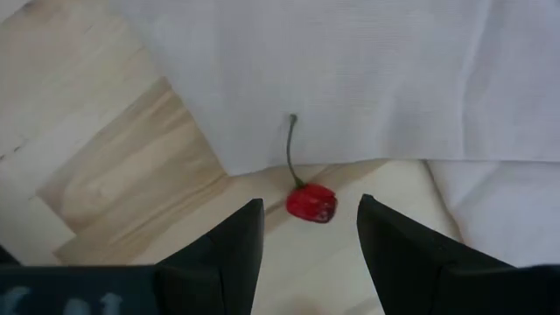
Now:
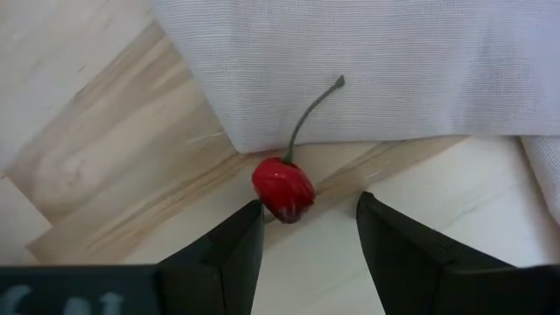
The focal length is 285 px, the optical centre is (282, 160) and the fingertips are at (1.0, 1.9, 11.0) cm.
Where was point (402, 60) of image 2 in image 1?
[344, 105]
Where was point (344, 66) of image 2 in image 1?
[303, 105]
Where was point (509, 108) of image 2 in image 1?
[422, 140]
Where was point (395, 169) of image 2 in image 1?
[342, 183]
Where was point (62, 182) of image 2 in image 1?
[85, 200]
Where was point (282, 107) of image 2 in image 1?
[259, 139]
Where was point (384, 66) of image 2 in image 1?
[332, 107]
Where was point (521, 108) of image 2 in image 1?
[431, 139]
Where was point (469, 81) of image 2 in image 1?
[392, 119]
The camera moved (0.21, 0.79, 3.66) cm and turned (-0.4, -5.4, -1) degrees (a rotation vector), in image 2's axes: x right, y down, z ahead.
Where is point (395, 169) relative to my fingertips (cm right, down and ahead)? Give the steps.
In image 1: (342, 183)
Lens distortion: small
Corrected for the turn = (342, 183) rotated by (0.4, 5.4, 1) degrees = (370, 183)
Disparity in x = 370 − 395 = -25 px
Pixels from centre = 370 − 282 = 88 px
Depth = (focal length × move right − pixels from centre × move ahead) / disparity = (285 × 0.21 − 88 × 3.66) / (-25) = (59.85 − 322.08) / (-25) = -262.23 / (-25) = 10.5 cm
Right of the camera = (x − centre x) × depth / focal length = (395 − 282) × 10.5 / 285 = 4.2 cm
Down from the camera = (y − centre y) × depth / focal length = (169 − 160) × 10.5 / 285 = 0.3 cm
Offset = (right, down, depth) − fingertips = (4.2, 0.3, 10.5) − (1.0, 1.9, 11.0) = (3.2, -1.6, -0.5) cm
Between the fingers? maybe
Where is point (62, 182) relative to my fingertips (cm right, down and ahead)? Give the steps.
In image 1: (85, 200)
Lens distortion: small
Corrected for the turn = (85, 200) rotated by (0.4, 5.4, 1) degrees = (122, 193)
Disparity in x = 122 − 62 = 60 px
Pixels from centre = 122 − 282 = -160 px
Depth = (focal length × move right − pixels from centre × move ahead) / disparity = (285 × 0.21 − (-160) × 3.66) / 60 = (59.85 − (-585.6)) / 60 = 645.45 / 60 = 10.8 cm
Right of the camera ≈ -8.5 cm
Down from the camera ≈ 0.8 cm
Offset = (right, down, depth) − fingertips = (-8.5, 0.8, 10.8) − (1.0, 1.9, 11.0) = (-9.5, -1.1, -0.2) cm
Between the fingers? no
